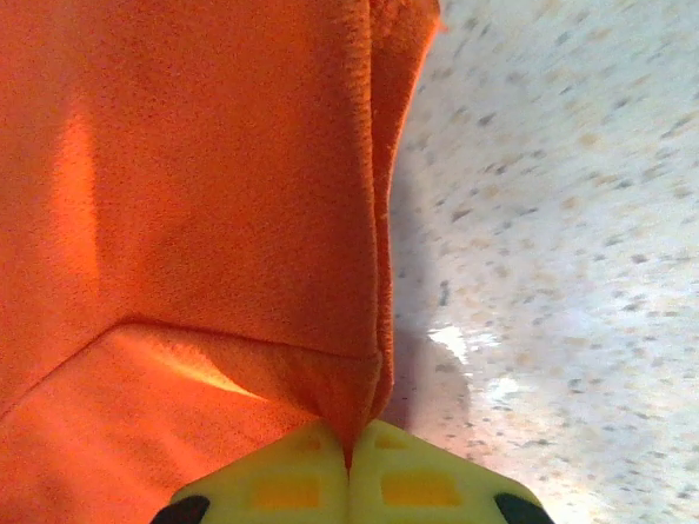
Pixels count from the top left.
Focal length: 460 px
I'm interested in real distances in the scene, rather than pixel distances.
Measured point to point, the spot at [221, 486] and the spot at [580, 17] are 13.2 cm apart.
Of the spot at [55, 387] and the spot at [87, 119], the one nearer the lens is the spot at [87, 119].
As the crow flies, the spot at [87, 119] to the spot at [646, 491] is 21.5 cm.
The camera's distance to the spot at [221, 486] comes out to 6.5 cm.
The straight-line distance between the spot at [10, 442] and the spot at [503, 168] is 18.2 cm.
Of the spot at [10, 442] and the spot at [580, 17], the shallower in depth is the spot at [580, 17].
The camera's distance to the spot at [503, 168] comes out to 12.8 cm.
From where the picture was taken, the spot at [646, 491] is about 16.2 cm away.
